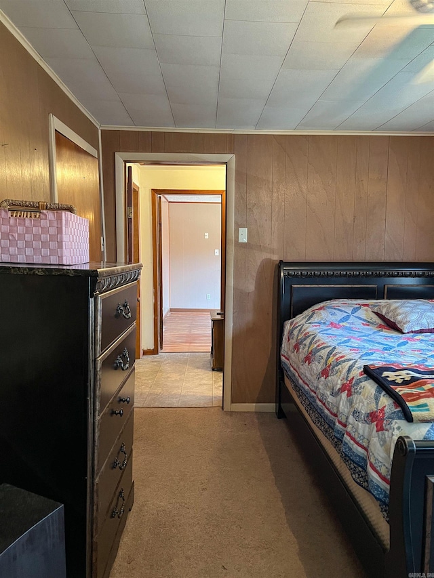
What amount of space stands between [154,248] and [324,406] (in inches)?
126

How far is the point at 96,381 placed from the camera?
3.63ft

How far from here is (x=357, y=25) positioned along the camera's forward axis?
1456 millimetres

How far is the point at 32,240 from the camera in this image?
1131 millimetres

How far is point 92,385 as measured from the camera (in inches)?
43.0

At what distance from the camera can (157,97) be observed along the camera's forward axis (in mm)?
2207

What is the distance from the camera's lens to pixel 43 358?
107cm

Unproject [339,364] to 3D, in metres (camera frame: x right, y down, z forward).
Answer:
(0.57, 0.35, 1.71)

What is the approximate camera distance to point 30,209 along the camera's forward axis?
1150 millimetres

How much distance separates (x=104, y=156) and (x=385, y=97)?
1990 mm

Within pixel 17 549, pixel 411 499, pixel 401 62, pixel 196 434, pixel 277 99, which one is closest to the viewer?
pixel 17 549

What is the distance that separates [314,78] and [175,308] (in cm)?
599

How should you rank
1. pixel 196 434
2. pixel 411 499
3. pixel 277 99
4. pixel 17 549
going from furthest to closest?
pixel 196 434
pixel 277 99
pixel 411 499
pixel 17 549

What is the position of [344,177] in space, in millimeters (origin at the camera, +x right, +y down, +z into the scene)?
(1011, -880, 2885)

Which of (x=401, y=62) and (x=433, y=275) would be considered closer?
(x=401, y=62)

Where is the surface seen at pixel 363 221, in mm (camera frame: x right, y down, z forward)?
(1178, -539, 2926)

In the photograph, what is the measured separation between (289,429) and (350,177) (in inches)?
78.8

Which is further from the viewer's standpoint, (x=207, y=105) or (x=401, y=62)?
(x=207, y=105)

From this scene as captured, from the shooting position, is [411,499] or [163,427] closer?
[411,499]

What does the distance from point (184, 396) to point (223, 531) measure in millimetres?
1639

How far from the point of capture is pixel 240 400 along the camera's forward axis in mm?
3047

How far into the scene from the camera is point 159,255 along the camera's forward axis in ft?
15.1

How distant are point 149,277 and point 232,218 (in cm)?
192
